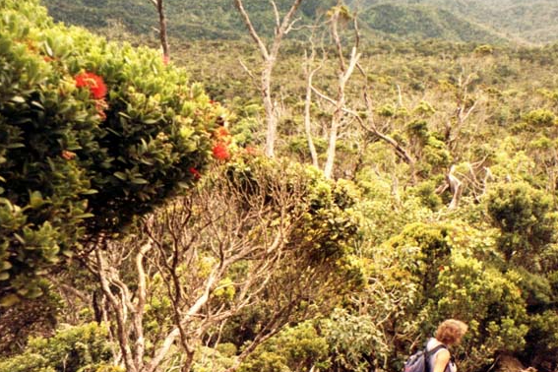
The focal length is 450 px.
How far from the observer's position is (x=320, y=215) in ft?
20.7

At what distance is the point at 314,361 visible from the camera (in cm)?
840

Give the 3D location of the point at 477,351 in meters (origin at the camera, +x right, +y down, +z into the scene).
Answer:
(4.04, 3.37, 8.58)

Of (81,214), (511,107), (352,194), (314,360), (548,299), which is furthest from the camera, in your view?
(511,107)

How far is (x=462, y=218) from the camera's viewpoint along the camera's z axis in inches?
469

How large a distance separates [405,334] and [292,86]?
1795 inches

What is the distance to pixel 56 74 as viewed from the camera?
10.8 feet

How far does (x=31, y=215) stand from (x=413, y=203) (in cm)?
1080

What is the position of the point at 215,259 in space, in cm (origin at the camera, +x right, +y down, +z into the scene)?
(-100, 118, 731)

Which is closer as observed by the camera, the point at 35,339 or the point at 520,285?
the point at 35,339

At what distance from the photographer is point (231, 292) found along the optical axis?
7611mm

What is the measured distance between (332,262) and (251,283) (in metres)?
1.22

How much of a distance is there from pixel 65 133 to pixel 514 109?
44643 millimetres

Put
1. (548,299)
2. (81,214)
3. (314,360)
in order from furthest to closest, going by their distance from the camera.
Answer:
(548,299) → (314,360) → (81,214)

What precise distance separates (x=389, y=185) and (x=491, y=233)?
7.25 m

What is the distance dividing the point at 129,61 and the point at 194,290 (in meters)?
3.87

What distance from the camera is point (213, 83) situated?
1991 inches

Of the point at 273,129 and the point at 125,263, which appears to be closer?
the point at 125,263

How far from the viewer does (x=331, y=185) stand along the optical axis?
6.63m

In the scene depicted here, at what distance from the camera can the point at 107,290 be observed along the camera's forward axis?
206 inches

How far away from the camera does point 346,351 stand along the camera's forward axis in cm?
904

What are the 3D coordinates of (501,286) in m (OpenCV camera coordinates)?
(4.64, 2.09, 8.85)
